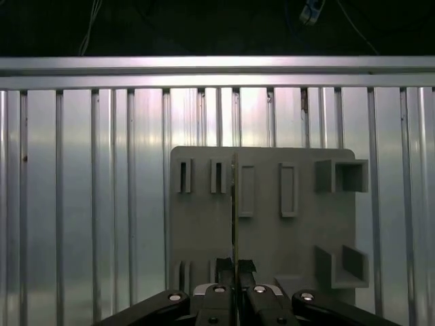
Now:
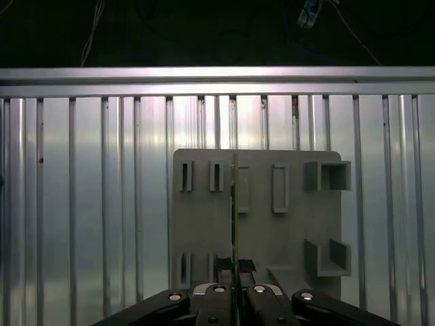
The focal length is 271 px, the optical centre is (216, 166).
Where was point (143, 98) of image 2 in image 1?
[137, 90]
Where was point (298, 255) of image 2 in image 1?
[308, 263]
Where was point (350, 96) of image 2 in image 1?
[364, 88]
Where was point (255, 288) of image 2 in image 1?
on the gripper
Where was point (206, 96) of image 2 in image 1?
[206, 88]
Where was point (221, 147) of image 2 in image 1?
[224, 144]
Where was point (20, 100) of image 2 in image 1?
[2, 92]
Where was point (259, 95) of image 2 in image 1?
[265, 87]
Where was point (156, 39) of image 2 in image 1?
[155, 36]
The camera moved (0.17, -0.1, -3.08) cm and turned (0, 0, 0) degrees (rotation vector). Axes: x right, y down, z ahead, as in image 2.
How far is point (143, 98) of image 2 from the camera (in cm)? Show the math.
In image 1: (137, 90)
Lens distortion: small
Without the rotation = (137, 90) rotated by (0, 0, 0) degrees = (137, 90)
Parallax in y = 90 - 98 = -8 px, too small to triangulate
Depth by eye ≈ 33.5 cm
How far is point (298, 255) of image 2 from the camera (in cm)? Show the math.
In image 1: (308, 263)
Lens distortion: small
Without the rotation = (308, 263) rotated by (0, 0, 0) degrees = (308, 263)
Parallax in x = 308 - 298 = 10 px
Pixels from centre = 308 - 216 = 92 px
Depth = (focal length * move right - pixels from centre * move ahead) / parallax = (271 * 0.17 - 92 * (-3.08)) / 10 = (46.07 - (-283.36)) / 10 = 329.43 / 10 = 32.9 cm
